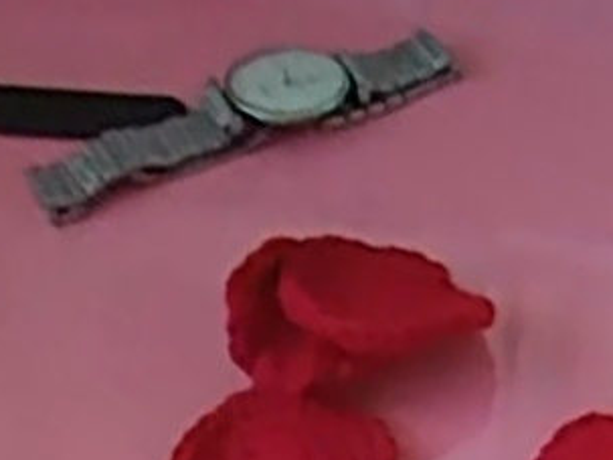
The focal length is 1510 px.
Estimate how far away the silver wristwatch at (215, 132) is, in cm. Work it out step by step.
Edges: (29, 184), (439, 39)
True span ≈ 11.7 cm
Apparent span = sqrt((439 - 29)^2 + (184 - 39)^2) = 435 px
Distance from the camera = focal length * true span / apparent span = 1510 * 11.7 / 435 = 40.6 cm
